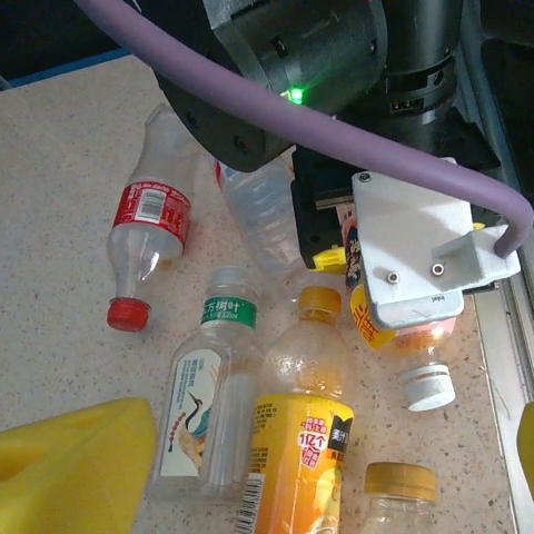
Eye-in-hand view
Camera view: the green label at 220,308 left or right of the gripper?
Going by the photo, left.
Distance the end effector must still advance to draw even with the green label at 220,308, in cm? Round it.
Estimated 19 centimetres.
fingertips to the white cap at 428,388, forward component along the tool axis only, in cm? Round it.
Roughly 12 centimetres.
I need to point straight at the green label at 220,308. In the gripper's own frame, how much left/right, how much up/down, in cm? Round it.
You'd move 8 centimetres left and 9 centimetres down.
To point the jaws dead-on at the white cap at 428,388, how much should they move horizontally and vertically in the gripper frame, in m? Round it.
Move 0.05 metres right and 0.10 metres down.
